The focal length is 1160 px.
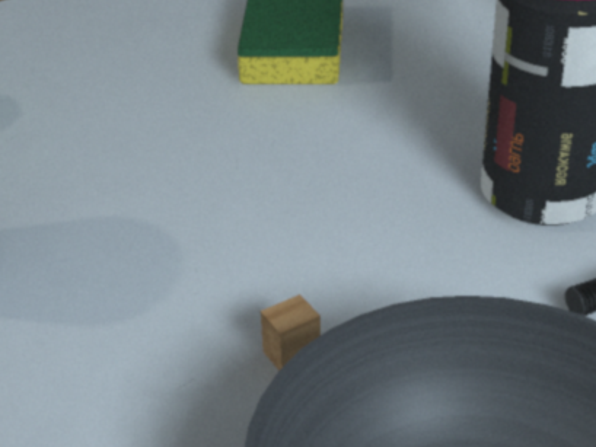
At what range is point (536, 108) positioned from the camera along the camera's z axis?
591mm

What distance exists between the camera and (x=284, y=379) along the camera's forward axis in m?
0.473

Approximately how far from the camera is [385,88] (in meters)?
0.756

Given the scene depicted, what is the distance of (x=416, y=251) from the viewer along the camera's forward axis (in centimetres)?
62.7

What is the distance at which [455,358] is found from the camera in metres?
0.514
